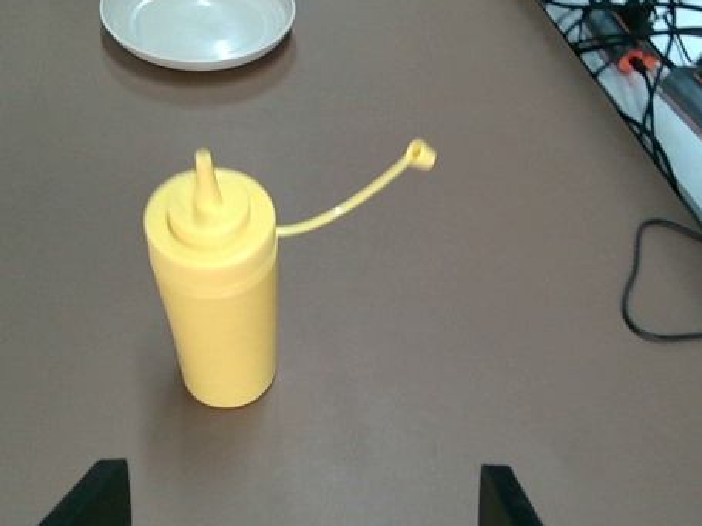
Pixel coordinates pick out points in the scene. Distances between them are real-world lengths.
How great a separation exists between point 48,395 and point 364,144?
33.2 centimetres

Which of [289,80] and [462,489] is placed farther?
[289,80]

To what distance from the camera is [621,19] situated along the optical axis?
2.283ft

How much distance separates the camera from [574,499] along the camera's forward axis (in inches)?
15.04

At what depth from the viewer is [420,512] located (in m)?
0.368

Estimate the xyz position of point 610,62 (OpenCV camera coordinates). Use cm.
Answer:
(29.6, -22.9, 67.8)

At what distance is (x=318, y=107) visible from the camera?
1.889 feet

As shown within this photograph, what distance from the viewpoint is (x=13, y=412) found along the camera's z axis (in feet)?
1.241

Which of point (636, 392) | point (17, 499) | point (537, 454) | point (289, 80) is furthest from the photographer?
point (289, 80)

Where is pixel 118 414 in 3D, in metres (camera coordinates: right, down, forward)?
(-0.151, 0.098, 0.385)

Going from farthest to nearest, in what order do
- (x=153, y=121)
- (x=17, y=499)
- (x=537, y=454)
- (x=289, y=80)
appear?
1. (x=289, y=80)
2. (x=153, y=121)
3. (x=537, y=454)
4. (x=17, y=499)

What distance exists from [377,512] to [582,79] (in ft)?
1.689

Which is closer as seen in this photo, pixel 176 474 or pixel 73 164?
pixel 176 474

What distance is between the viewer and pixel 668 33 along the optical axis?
0.675 meters

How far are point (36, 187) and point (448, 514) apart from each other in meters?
0.402

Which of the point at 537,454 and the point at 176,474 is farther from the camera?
the point at 537,454

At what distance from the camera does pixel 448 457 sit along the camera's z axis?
39.0 cm

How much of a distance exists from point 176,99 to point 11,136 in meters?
0.146

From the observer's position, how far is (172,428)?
0.383 metres

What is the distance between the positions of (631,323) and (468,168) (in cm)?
19.3

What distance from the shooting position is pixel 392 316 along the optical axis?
44.8 centimetres

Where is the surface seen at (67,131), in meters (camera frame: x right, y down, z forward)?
(-0.251, -0.116, 0.524)

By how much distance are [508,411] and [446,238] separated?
6.01 inches
